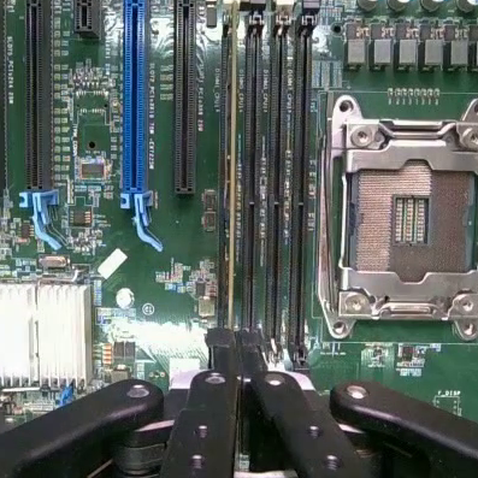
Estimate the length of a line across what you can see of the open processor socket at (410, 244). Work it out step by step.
Real size ≈ 8.3 cm
Endpoints: (409, 318), (412, 122)
Apparent size = √((412 - 409)² + (318 - 122)²) = 196 px
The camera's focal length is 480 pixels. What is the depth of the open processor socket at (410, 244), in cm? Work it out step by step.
Distance = focal length · real size / apparent size = 480 · 8.3 / 196 = 20.3 cm
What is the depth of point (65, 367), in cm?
20.2
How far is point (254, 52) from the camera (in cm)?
19.7
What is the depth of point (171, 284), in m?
0.21
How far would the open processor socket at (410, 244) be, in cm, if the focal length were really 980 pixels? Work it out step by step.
Distance = focal length · real size / apparent size = 980 · 8.3 / 196 = 41.5 cm
